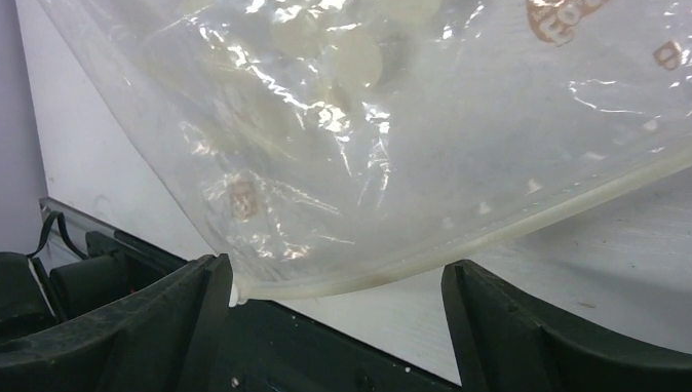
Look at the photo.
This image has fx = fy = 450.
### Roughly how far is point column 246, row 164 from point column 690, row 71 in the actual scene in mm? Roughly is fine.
223

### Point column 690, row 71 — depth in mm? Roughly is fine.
131

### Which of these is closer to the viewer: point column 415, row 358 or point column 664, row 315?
point column 664, row 315

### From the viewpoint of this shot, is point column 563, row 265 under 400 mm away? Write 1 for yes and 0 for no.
1

